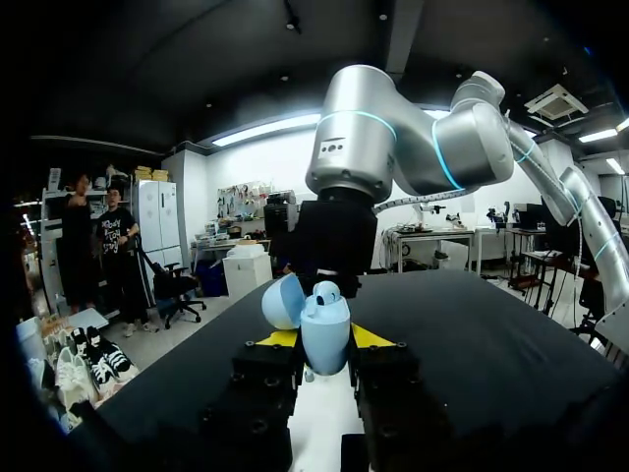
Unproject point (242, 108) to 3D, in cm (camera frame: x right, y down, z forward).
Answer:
(-140.8, -226.1, 260.5)

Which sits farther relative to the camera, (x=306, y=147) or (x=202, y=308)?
(x=306, y=147)

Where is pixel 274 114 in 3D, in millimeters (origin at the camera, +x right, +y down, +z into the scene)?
(-819, -2014, 2598)

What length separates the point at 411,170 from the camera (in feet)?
0.75

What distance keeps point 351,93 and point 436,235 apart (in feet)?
7.05

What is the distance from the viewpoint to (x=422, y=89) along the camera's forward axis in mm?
2217

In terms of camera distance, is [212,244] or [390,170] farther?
[212,244]

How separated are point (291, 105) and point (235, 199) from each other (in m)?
1.82

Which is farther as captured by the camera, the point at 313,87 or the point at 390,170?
the point at 313,87

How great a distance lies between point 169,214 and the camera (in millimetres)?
2609

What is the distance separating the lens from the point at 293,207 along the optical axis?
280.8cm

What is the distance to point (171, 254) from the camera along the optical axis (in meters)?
2.63

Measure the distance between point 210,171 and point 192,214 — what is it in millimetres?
961

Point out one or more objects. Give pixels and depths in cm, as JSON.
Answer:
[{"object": "pale blue earbud case", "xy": [325, 325], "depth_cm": 8.5}]

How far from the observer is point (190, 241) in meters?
2.95

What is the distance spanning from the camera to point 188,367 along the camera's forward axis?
221mm

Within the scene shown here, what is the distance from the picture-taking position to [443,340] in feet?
0.86

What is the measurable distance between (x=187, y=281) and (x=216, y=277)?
687 mm
